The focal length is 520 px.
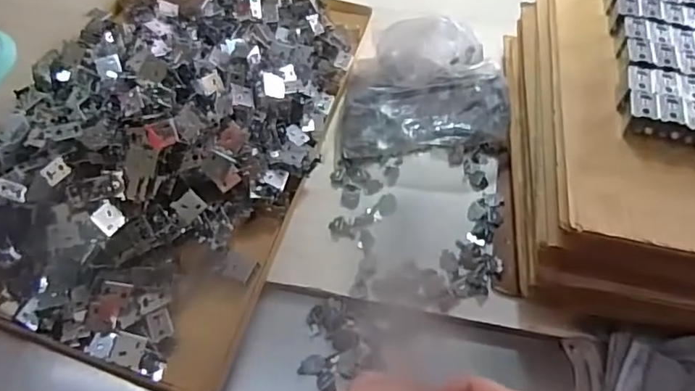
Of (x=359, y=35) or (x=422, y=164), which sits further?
(x=359, y=35)

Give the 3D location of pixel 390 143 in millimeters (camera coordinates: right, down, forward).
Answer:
(57, -73, 708)

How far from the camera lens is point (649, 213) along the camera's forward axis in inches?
17.84

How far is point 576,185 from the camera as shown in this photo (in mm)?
465

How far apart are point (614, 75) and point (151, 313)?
543mm

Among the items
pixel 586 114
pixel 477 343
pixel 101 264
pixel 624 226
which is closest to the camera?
pixel 624 226

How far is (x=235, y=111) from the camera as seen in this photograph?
0.629 metres

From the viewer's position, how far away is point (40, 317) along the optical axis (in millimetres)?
533

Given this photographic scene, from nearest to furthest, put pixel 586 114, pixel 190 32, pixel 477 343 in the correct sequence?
pixel 586 114, pixel 477 343, pixel 190 32

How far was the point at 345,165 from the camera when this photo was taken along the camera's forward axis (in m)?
0.697

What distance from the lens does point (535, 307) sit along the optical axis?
61.9cm

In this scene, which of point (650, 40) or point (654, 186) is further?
point (650, 40)

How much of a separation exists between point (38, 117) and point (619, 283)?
2.245 feet

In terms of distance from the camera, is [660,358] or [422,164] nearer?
[660,358]

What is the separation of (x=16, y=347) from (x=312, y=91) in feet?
1.498

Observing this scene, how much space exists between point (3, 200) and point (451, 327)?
0.546 meters

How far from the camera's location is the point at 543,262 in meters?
0.508

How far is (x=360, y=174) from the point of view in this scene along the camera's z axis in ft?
2.271

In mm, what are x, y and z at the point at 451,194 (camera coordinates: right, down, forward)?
(132, -4, 677)

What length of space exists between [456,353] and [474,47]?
0.369 metres

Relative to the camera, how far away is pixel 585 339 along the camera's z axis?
0.594m

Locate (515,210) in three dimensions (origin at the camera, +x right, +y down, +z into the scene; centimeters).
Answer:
(20.5, 1.6, 65.4)

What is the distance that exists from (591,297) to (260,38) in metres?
0.510
